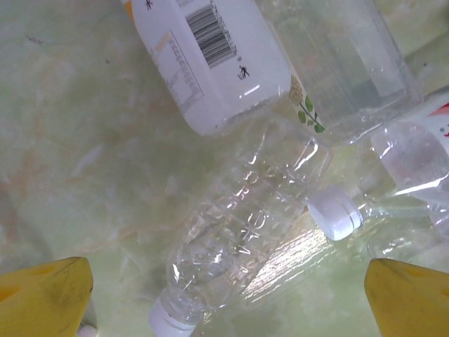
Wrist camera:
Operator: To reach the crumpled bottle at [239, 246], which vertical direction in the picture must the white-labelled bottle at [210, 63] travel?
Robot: down
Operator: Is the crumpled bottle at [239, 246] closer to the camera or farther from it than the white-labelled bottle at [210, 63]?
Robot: farther
